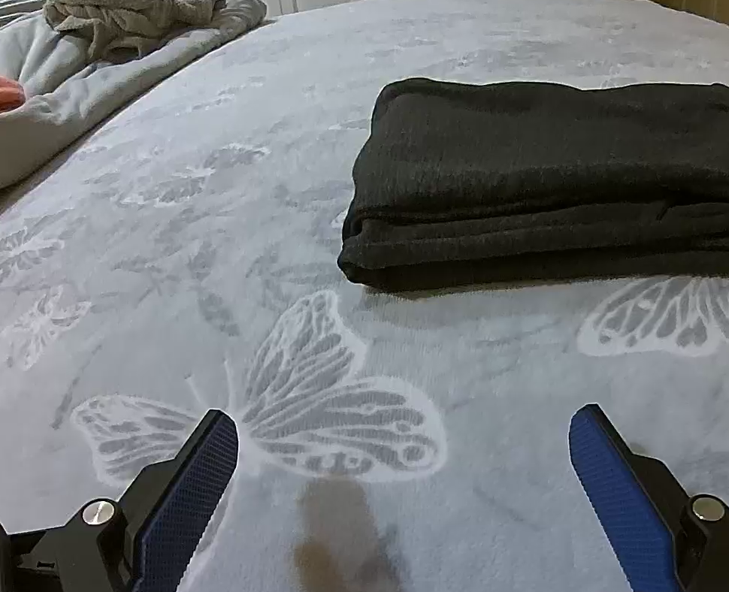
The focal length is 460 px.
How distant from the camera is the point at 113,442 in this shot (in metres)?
0.155

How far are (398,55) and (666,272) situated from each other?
50.5cm

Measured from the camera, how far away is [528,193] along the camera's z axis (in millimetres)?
175

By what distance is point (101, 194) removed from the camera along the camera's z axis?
374mm

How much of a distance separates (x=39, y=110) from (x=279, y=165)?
0.505m

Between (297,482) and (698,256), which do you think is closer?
(297,482)

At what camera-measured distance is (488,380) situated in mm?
153

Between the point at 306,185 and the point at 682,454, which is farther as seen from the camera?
the point at 306,185

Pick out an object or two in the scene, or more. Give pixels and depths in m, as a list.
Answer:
- dark pants (614, 183): 0.167 m
- butterfly-patterned bed (327, 102): 0.438 m

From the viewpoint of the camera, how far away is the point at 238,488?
5.37 inches

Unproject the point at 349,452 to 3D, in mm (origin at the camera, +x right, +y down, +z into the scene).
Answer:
(-5, 49, 141)

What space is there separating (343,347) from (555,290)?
89 millimetres

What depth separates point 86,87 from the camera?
69.5 centimetres

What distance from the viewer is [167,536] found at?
0.075 meters

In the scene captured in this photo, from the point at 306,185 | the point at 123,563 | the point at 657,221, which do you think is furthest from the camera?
the point at 306,185

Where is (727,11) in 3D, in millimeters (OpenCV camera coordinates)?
(2189, -1779, 1804)

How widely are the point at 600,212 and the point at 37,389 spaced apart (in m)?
0.269

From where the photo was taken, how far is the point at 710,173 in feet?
0.514
